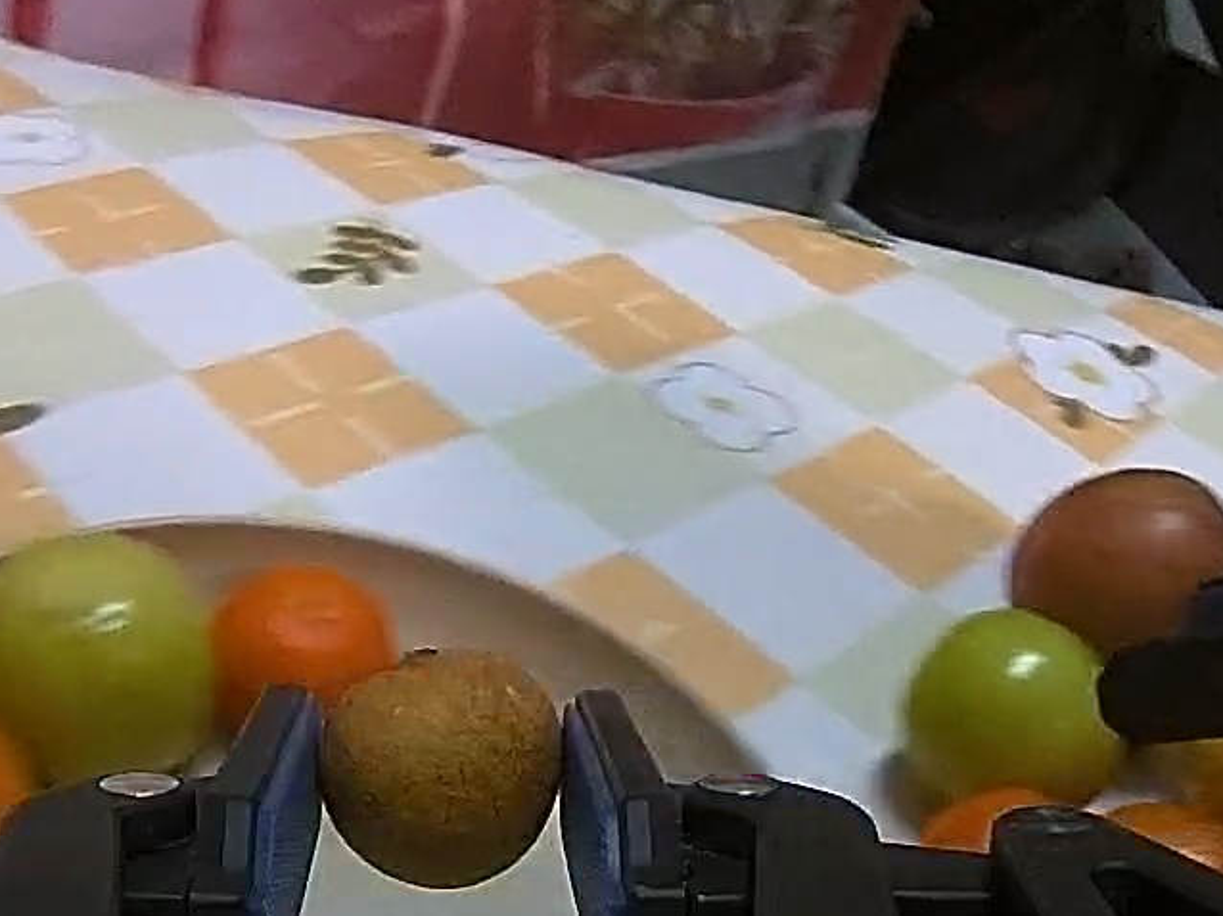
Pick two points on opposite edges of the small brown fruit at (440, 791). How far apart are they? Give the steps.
Actual size ≈ 2.5 cm
Opposite edges: (440, 650), (440, 886)
Size in the image = 886 - 650 = 236 px
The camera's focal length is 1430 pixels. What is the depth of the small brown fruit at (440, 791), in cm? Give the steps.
Distance = focal length × actual size / size in the image = 1430 × 2.5 / 236 = 15.1 cm
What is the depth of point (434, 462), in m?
0.372
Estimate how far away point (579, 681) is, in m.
0.285
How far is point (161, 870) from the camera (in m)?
0.103
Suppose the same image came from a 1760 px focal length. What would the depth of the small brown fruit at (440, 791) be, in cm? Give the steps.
Distance = focal length × actual size / size in the image = 1760 × 2.5 / 236 = 18.6 cm
